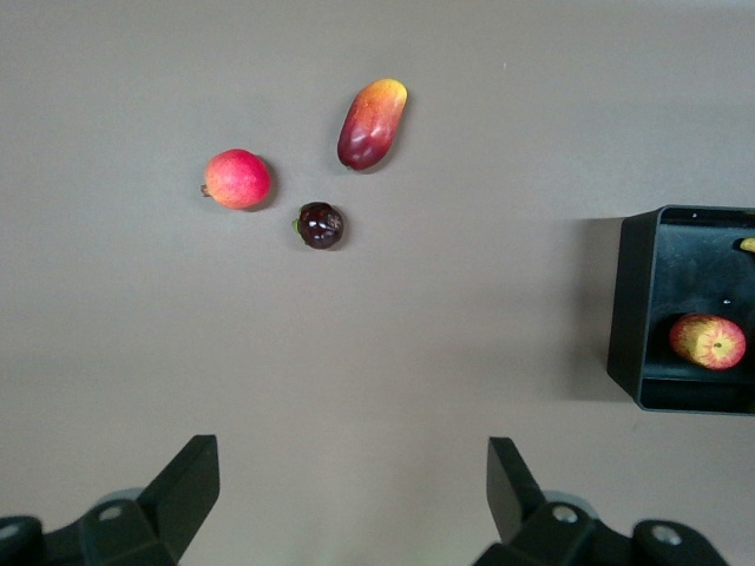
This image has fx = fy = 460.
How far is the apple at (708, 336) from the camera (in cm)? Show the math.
Actual size ≈ 6.5 cm
Edge pixels: (699, 365), (715, 316)
Size in the image = sqrt((715 - 699)^2 + (365 - 316)^2) = 52 px
Depth = focal length * actual size / size in the image = 460 * 6.5 / 52 = 57.5 cm
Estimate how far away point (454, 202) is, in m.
0.616
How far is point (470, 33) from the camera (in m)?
0.591
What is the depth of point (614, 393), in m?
0.642
